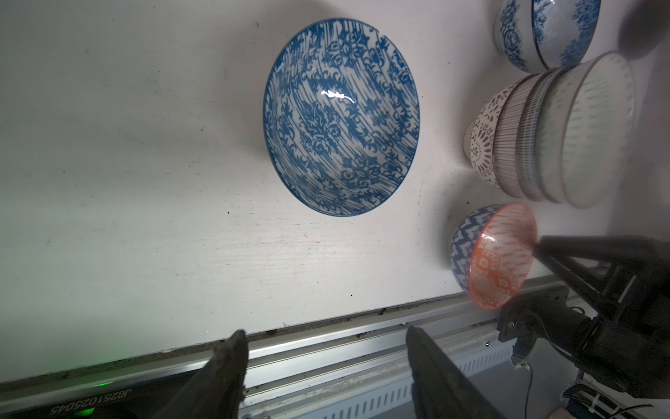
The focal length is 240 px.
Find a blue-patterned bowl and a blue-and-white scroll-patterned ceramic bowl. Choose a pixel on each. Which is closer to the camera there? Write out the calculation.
Blue-patterned bowl: at (468, 230), depth: about 25.3 cm
Blue-and-white scroll-patterned ceramic bowl: at (340, 103), depth: about 19.9 cm
Depths: 19.9 < 25.3
Closer to the camera: blue-and-white scroll-patterned ceramic bowl
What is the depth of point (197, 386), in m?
0.065
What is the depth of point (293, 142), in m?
0.186
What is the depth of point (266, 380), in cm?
23.4
